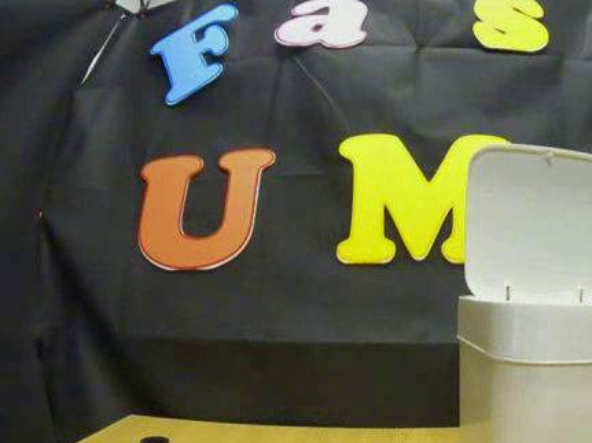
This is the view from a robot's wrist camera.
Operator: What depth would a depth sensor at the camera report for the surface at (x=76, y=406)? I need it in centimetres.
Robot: Maybe 80.5 centimeters.
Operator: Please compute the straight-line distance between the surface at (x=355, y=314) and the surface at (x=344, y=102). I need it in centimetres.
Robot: 51.5 centimeters
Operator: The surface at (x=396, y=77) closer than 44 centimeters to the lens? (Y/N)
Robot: N
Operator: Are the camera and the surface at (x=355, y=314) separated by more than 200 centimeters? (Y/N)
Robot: N
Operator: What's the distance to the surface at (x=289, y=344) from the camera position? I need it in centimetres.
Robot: I'd say 77.6 centimeters.
